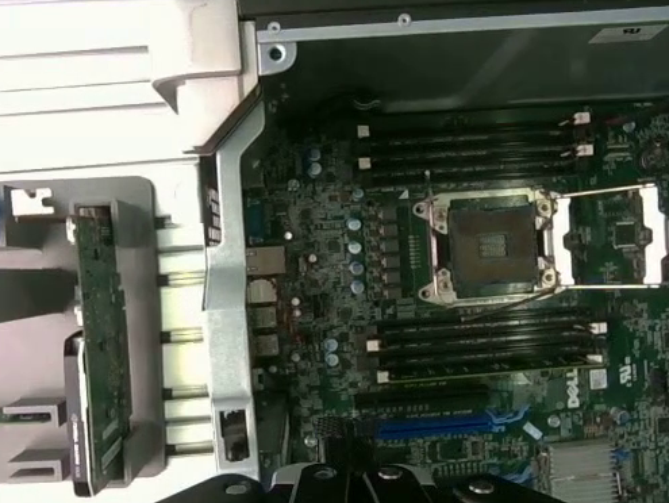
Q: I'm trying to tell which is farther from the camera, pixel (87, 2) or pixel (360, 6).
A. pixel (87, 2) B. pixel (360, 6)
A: A. pixel (87, 2)
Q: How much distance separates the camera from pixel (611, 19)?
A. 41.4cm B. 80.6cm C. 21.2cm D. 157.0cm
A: C. 21.2cm
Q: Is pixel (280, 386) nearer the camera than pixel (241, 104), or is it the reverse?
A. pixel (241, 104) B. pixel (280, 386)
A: A. pixel (241, 104)
